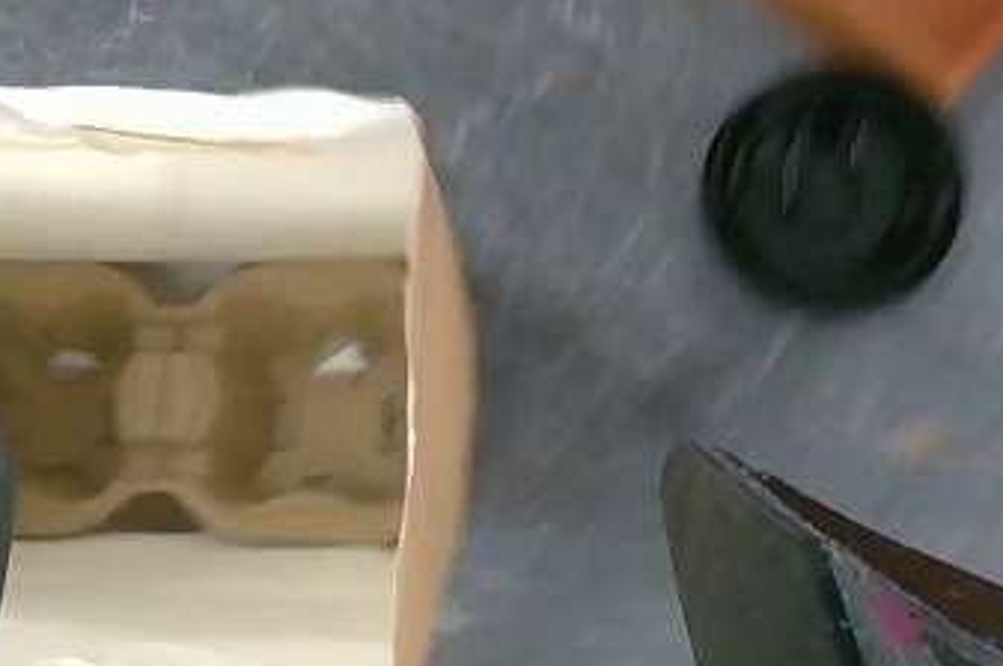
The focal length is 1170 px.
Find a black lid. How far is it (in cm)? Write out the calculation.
Position in the image: (828, 182)
Endpoints: (703, 187), (962, 187)
Size in pixels = 962 - 703 = 259 px
True size ≈ 8.9 cm
Distance from the camera = focal length * true size / size in pixels = 1170 * 8.9 / 259 = 40.2 cm
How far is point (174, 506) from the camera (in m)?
0.42
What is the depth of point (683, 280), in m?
0.45
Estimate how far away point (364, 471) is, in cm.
44.3
